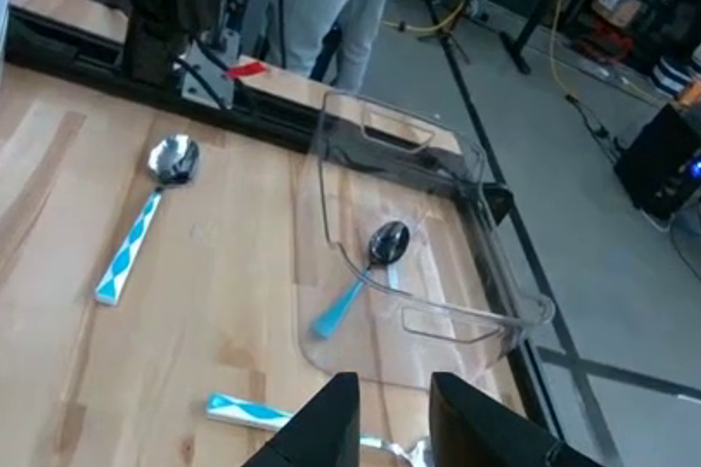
Input: Forward distance along the tool axis, fingertips to the spoon at (388, 241), in millimeters?
Output: 420 millimetres
